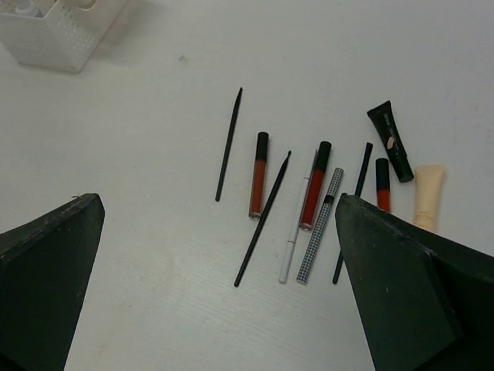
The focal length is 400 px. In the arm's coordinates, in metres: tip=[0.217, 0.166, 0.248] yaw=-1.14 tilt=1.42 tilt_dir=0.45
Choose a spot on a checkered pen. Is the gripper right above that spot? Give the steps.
Checkered pen: at (319, 224)
Spot straight below the gripper: (259, 315)
Error right in the picture ≈ 0.064 m
Error up in the picture ≈ 0.083 m
Picture right, in the arm's axes = (cos(yaw), sin(yaw)) = (cos(-1.14), sin(-1.14)) = (0.418, -0.909)
Picture up, in the arm's axes = (-sin(yaw), cos(yaw)) = (0.909, 0.418)
Move = error right * picture right + error up * picture up = 0.064 * (0.418, -0.909) + 0.083 * (0.909, 0.418) = (0.102, -0.023) m
Goal = tip + move = (0.217, 0.166) + (0.102, -0.023) = (0.319, 0.143) m
Distance to move = sqrt(0.102^2 + (-0.023)^2) = 0.105 m
Lined up (within 0.02 m)? 0.105 >= 0.02, so no
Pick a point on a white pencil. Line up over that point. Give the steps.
White pencil: at (292, 243)
Spot straight below the gripper: (259, 315)
Error right in the picture ≈ 0.037 m
Error up in the picture ≈ 0.066 m
Picture right, in the arm's axes = (cos(yaw), sin(yaw)) = (cos(-1.14), sin(-1.14)) = (0.418, -0.909)
Picture up, in the arm's axes = (-sin(yaw), cos(yaw)) = (0.909, 0.418)
Move = error right * picture right + error up * picture up = 0.037 * (0.418, -0.909) + 0.066 * (0.909, 0.418) = (0.075, -0.006) m
Goal = tip + move = (0.217, 0.166) + (0.075, -0.006) = (0.292, 0.160) m
Distance to move = sqrt(0.075^2 + (-0.006)^2) = 0.075 m
Lined up already (within 0.02 m)? 0.075 >= 0.02, so no
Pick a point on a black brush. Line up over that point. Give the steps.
Black brush: at (263, 219)
Spot straight below the gripper: (259, 315)
Error right in the picture ≈ 0.009 m
Error up in the picture ≈ 0.094 m
Picture right, in the arm's axes = (cos(yaw), sin(yaw)) = (cos(-1.14), sin(-1.14)) = (0.418, -0.909)
Picture up, in the arm's axes = (-sin(yaw), cos(yaw)) = (0.909, 0.418)
Move = error right * picture right + error up * picture up = 0.009 * (0.418, -0.909) + 0.094 * (0.909, 0.418) = (0.089, 0.031) m
Goal = tip + move = (0.217, 0.166) + (0.089, 0.031) = (0.306, 0.197) m
Distance to move = sqrt(0.089^2 + 0.031^2) = 0.094 m
Lined up already (within 0.02 m)? 0.094 >= 0.02, so no
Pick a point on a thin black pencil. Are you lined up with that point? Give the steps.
Thin black pencil: at (229, 144)
Spot straight below the gripper: (259, 315)
Error right in the picture ≈ -0.025 m
Error up in the picture ≈ 0.190 m
Picture right, in the arm's axes = (cos(yaw), sin(yaw)) = (cos(-1.14), sin(-1.14)) = (0.418, -0.909)
Picture up, in the arm's axes = (-sin(yaw), cos(yaw)) = (0.909, 0.418)
Move = error right * picture right + error up * picture up = -0.025 * (0.418, -0.909) + 0.190 * (0.909, 0.418) = (0.162, 0.102) m
Goal = tip + move = (0.217, 0.166) + (0.162, 0.102) = (0.379, 0.268) m
Distance to move = sqrt(0.162^2 + 0.102^2) = 0.191 m
Lined up (within 0.02 m)? 0.191 >= 0.02, so no
